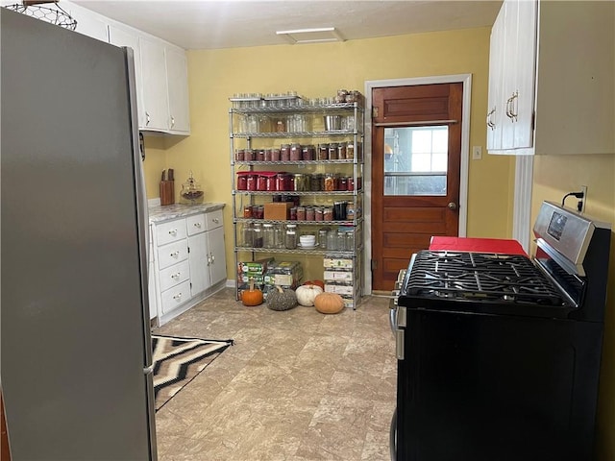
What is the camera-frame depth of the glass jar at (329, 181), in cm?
427.0
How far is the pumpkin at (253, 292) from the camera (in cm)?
436.3
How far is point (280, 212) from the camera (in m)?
4.344
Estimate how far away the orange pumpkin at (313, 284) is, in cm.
453.9
